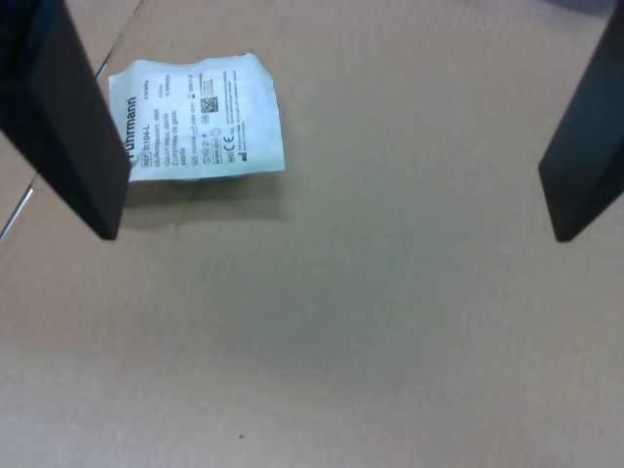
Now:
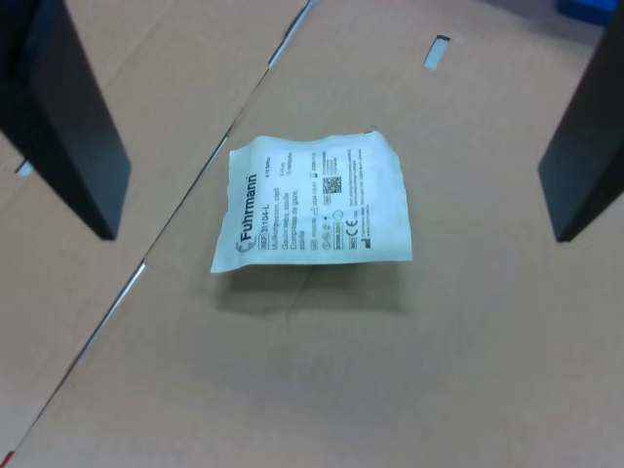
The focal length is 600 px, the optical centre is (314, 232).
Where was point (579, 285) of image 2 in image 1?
[433, 186]
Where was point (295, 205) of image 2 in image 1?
[175, 124]
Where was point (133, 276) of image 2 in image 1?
[22, 200]
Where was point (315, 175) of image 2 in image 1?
[192, 96]
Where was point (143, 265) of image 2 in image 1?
[31, 190]
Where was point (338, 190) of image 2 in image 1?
[215, 109]
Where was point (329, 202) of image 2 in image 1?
[207, 120]
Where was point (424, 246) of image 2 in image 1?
[300, 159]
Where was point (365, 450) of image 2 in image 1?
[250, 337]
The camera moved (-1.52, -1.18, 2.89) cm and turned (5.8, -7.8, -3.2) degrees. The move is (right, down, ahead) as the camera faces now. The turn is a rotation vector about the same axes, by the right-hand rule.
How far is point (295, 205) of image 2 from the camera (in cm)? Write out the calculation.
In image 1: (175, 124)
Lens distortion: small
With the camera's turn undone = (175, 124) rotated by (-5.8, 7.8, 3.2) degrees = (265, 182)
Disparity in x = 265 - 295 = -30 px
Pixels from centre = 265 - 314 = -49 px
Depth = (focal length · move right - pixels from centre · move ahead) / disparity = (600 · (-1.52) - (-49) · 2.89) / (-30) = (-912 - (-141.61)) / (-30) = -770.39 / (-30) = 25.7 cm
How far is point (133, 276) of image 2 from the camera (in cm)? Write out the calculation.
In image 1: (22, 200)
Lens distortion: small
With the camera's turn undone = (22, 200) rotated by (-5.8, 7.8, 3.2) degrees = (118, 248)
Disparity in y = 248 - 276 = -28 px
Pixels from centre = 248 - 232 = 16 px
Depth = (focal length · move down - pixels from centre · move ahead) / disparity = (600 · (-1.18) - 16 · 2.89) / (-28) = (-708 - 46.24) / (-28) = -754.24 / (-28) = 26.9 cm
